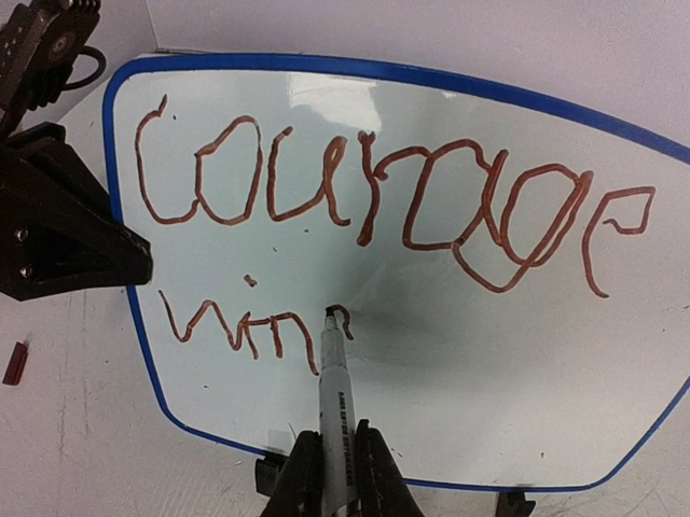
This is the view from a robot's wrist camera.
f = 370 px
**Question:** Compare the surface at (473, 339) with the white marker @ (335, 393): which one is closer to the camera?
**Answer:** the white marker @ (335, 393)

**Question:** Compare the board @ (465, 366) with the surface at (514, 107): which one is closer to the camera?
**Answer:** the surface at (514, 107)

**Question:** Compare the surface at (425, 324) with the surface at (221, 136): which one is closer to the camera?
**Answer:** the surface at (221, 136)

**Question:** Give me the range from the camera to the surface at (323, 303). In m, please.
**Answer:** approximately 0.147m

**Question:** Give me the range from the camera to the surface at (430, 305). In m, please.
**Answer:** approximately 0.138m

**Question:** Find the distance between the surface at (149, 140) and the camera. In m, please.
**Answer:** approximately 0.127m

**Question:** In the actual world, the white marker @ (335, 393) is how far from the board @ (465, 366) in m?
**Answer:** approximately 0.071m

